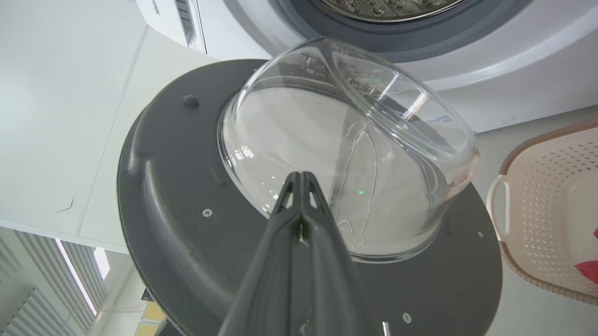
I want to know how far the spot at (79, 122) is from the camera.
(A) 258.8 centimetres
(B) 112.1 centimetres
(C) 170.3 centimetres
B
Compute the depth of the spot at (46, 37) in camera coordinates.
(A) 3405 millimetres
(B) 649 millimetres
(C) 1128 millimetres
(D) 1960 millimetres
C
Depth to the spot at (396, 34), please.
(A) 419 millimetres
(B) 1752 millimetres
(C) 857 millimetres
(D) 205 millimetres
A
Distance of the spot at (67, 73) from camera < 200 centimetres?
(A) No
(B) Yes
B
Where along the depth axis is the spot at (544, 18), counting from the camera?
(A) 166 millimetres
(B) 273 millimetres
B
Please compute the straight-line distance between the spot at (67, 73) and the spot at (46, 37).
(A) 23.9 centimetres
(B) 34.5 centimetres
A
